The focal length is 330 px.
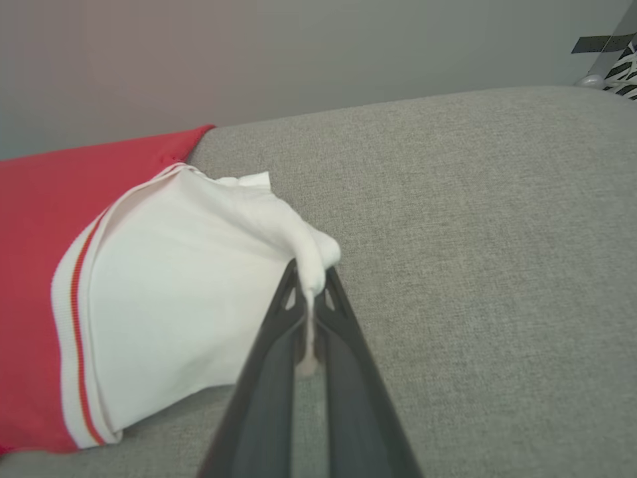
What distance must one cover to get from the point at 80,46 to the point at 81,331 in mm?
385

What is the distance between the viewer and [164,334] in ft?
0.41

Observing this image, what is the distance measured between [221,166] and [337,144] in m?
0.08

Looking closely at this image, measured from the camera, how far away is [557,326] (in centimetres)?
15.3

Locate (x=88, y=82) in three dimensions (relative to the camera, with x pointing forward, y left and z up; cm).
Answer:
(38.7, 29.2, 19.9)

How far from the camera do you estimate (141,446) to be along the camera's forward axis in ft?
0.43

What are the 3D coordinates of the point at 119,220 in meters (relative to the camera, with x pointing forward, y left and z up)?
(0.140, 0.090, 0.008)

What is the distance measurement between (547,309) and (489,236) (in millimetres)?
43

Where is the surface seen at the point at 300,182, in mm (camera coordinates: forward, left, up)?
(205, 12, 36)

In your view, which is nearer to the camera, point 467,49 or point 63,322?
point 63,322

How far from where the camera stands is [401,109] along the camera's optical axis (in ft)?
0.81

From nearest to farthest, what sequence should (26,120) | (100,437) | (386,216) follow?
(100,437) → (386,216) → (26,120)

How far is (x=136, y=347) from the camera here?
4.91 inches

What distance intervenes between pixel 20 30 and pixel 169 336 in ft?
1.42

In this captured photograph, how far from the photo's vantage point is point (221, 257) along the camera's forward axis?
0.423ft

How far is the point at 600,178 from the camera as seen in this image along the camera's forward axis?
0.20 meters

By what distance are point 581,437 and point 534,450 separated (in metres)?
0.02

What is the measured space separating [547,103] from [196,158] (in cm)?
26.0

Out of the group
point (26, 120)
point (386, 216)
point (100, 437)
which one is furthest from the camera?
point (26, 120)

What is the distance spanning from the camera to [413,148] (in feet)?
0.71

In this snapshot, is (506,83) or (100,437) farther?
(506,83)

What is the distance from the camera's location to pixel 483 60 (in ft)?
1.27

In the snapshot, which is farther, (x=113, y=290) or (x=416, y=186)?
(x=416, y=186)
